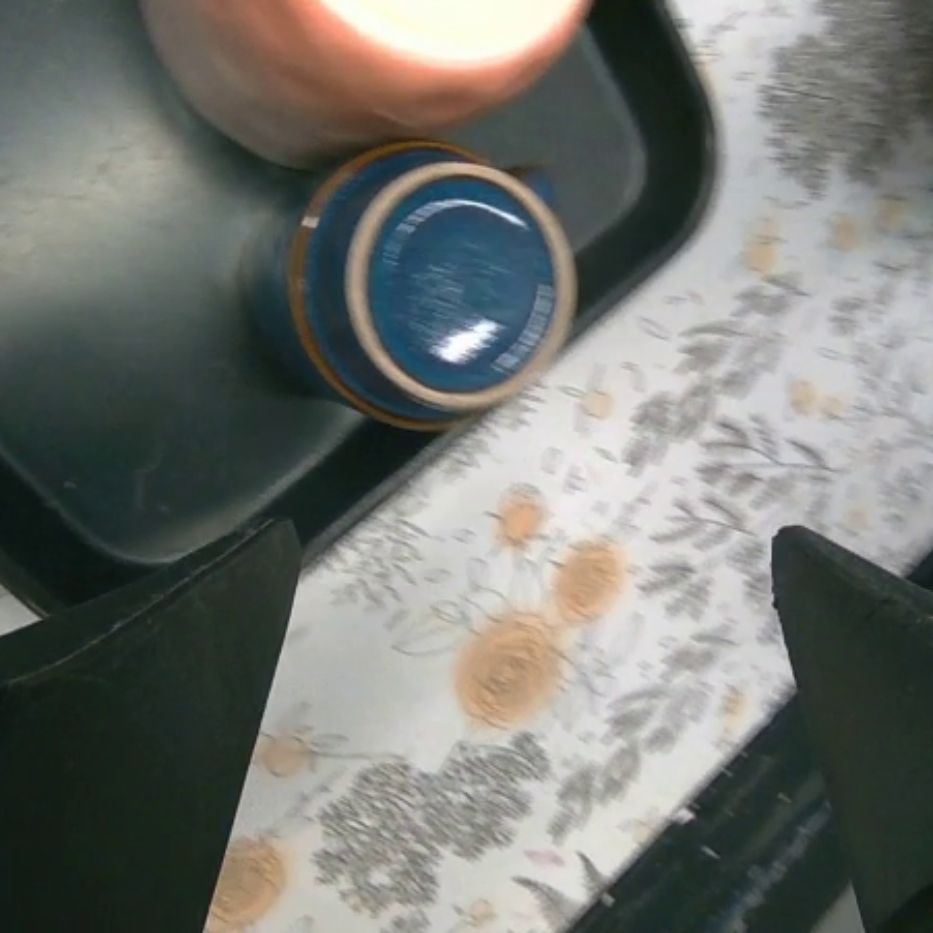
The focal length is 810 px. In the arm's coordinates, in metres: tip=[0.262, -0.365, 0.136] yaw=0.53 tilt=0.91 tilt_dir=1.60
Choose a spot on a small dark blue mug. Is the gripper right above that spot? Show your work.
Small dark blue mug: pixel (412, 301)
Spot straight below the gripper: (364, 476)
Error right in the image: about -0.012 m (measured parallel to the ground, though from here the point appears right of the landing spot)
Error up in the image: about 0.045 m
Image right, in the arm's axes = (cos(yaw), sin(yaw)) = (cos(0.53), sin(0.53)) = (0.863, 0.506)
Image up, in the arm's axes = (-sin(yaw), cos(yaw)) = (-0.506, 0.863)
Move = error right * image right + error up * image up = -0.012 * (0.863, 0.506) + 0.045 * (-0.506, 0.863) = (-0.033, 0.033) m
Goal = tip + move = (0.262, -0.365) + (-0.033, 0.033) = (0.229, -0.332) m
Length of the move = sqrt((-0.033)^2 + 0.033^2) = 0.047 m
Lined up (within 0.02 m)? 0.047 >= 0.02, so no
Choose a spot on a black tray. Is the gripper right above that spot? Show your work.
Black tray: pixel (94, 420)
Spot straight below the gripper: (364, 476)
Error right in the image: about -0.067 m
Error up in the image: about 0.017 m
Image right, in the arm's axes = (cos(yaw), sin(yaw)) = (cos(0.53), sin(0.53)) = (0.863, 0.506)
Image up, in the arm's axes = (-sin(yaw), cos(yaw)) = (-0.506, 0.863)
Move = error right * image right + error up * image up = -0.067 * (0.863, 0.506) + 0.017 * (-0.506, 0.863) = (-0.066, -0.019) m
Goal = tip + move = (0.262, -0.365) + (-0.066, -0.019) = (0.196, -0.384) m
Length of the move = sqrt((-0.066)^2 + (-0.019)^2) = 0.069 m
Lined up (within 0.02 m)? 0.069 >= 0.02, so no
